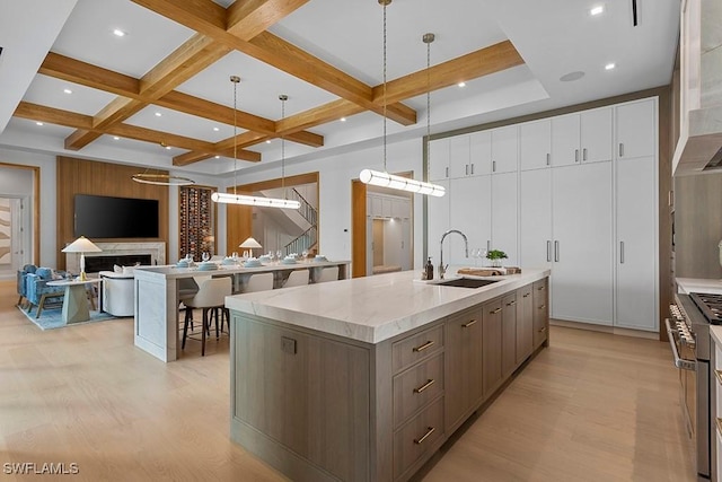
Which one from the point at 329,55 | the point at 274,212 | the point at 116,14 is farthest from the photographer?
the point at 274,212

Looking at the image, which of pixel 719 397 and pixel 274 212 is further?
pixel 274 212

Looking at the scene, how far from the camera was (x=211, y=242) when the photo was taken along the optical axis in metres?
10.2

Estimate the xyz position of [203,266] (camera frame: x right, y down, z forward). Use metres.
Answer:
(-1.80, 0.30, 4.35)

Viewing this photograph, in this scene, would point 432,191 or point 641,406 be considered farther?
point 432,191

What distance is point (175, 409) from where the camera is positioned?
8.89ft

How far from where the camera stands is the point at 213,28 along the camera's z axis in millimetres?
3129

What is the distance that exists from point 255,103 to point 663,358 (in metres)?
5.82

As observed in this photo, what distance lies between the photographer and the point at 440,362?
2041 millimetres

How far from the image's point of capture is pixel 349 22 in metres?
3.42

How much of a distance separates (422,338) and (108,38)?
163 inches

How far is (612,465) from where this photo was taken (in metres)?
2.04

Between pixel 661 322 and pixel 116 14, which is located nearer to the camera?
pixel 116 14

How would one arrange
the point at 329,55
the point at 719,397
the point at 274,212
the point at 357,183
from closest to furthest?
the point at 719,397 → the point at 329,55 → the point at 357,183 → the point at 274,212

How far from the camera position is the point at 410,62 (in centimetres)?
428

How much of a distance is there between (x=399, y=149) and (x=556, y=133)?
2.66 metres

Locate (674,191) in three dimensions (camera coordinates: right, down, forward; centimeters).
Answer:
(313, -50, 380)

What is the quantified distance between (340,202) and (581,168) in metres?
4.41

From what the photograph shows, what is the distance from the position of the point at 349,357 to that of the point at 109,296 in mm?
5607

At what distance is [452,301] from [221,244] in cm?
929

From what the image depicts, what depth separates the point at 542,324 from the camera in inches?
156

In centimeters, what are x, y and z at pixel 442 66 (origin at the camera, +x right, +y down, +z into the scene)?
(92, -197, 428)

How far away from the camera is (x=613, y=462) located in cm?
207
